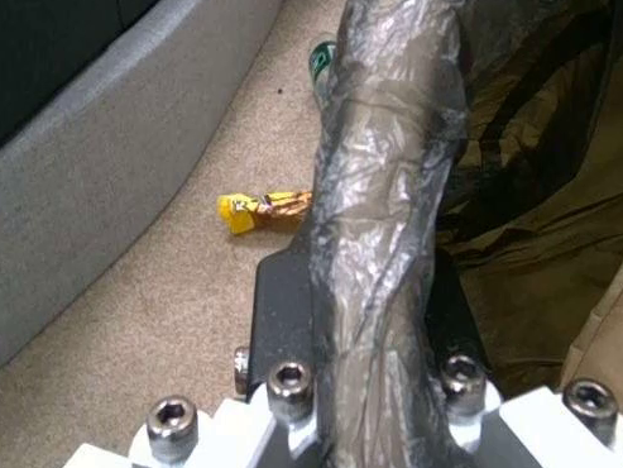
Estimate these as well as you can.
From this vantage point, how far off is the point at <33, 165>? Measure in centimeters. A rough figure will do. Maybe 58 centimeters.
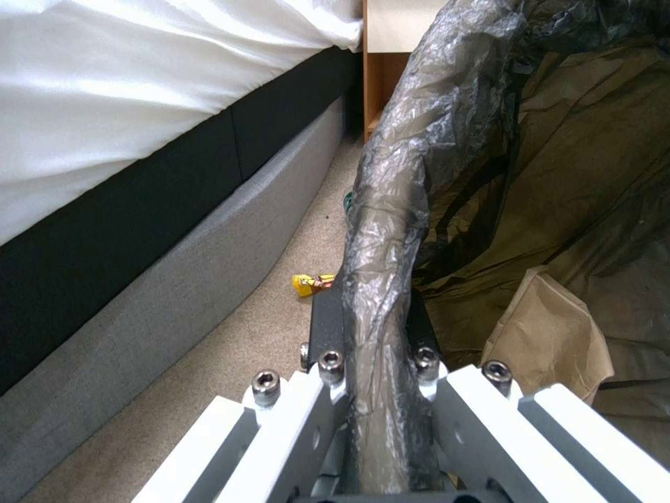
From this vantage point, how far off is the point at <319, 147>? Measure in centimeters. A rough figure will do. Maybe 100 centimeters.
